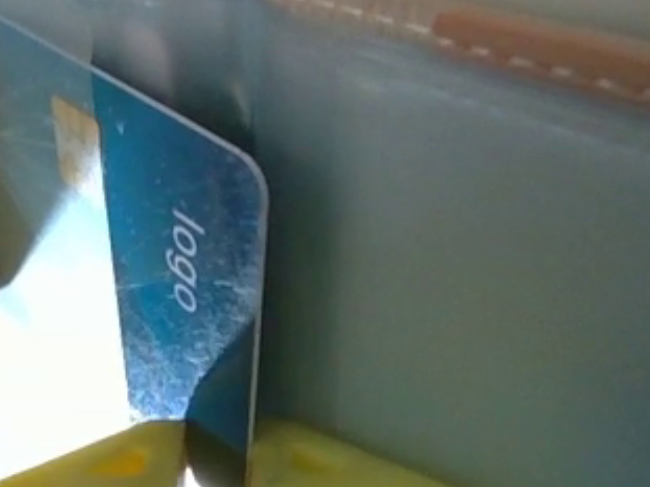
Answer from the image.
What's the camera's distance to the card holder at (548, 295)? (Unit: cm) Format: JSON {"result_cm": 7.1}
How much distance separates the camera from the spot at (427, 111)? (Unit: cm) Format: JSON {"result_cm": 6.7}
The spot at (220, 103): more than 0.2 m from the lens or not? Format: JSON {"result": false}
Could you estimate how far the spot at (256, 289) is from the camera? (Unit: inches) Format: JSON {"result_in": 3.1}
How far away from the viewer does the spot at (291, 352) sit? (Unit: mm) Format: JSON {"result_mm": 92}
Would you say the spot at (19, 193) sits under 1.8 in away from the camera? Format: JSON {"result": false}
